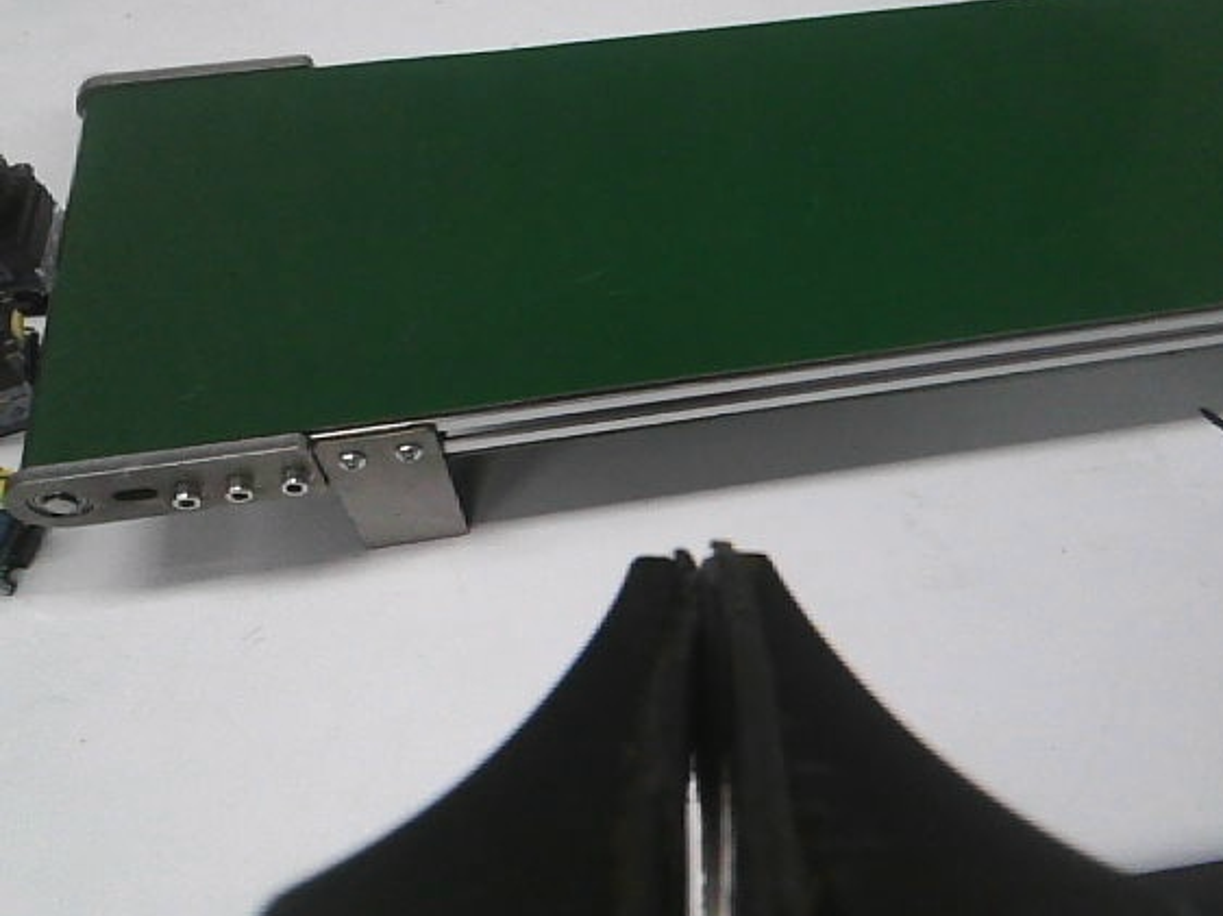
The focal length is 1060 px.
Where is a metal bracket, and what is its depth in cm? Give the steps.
Pixel: (388, 473)
Endpoints: (336, 492), (448, 476)
Apparent span = √((448 − 336)² + (492 − 476)²) = 113 px
Actual span ≈ 3.3 cm
Distance from the camera = focal length × actual span / apparent span = 1060 × 3.3 / 113 = 31.0 cm
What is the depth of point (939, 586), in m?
0.356
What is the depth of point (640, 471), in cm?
37.6
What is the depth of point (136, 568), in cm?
35.1
